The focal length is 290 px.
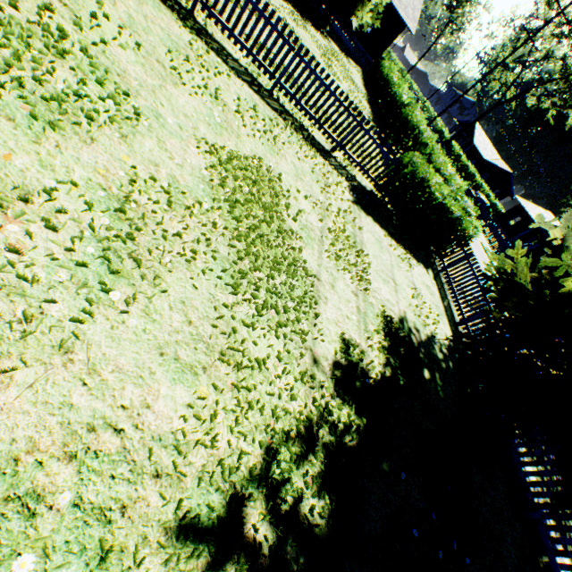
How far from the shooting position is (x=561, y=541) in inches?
223

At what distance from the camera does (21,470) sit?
1869 mm

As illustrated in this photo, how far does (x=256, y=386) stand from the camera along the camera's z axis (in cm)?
334

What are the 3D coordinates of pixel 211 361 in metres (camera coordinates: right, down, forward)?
(-0.81, 0.82, 3.11)

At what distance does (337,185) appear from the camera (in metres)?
8.09

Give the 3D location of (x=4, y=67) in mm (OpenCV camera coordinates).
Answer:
(-3037, -2353, 3080)

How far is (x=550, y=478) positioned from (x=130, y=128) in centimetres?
1311

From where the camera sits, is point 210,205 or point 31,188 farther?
point 210,205

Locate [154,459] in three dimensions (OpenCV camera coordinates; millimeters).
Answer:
(-1088, 1435, 2361)

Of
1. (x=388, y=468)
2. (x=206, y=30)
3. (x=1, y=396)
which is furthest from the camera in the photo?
(x=206, y=30)

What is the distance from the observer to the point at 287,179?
249 inches

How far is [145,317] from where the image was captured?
286 cm

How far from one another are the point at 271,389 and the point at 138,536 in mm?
1729

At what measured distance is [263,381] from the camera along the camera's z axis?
133 inches

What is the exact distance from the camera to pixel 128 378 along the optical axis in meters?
2.51

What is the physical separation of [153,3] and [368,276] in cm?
752

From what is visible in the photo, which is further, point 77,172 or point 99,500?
point 77,172

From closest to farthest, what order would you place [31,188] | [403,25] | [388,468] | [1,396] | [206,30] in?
[1,396] < [31,188] < [388,468] < [206,30] < [403,25]

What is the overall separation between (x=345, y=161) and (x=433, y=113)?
8464 cm

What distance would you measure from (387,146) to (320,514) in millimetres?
9466

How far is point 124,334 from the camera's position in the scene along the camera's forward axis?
266cm

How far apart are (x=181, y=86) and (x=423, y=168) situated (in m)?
7.09

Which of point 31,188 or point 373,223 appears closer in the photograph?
point 31,188
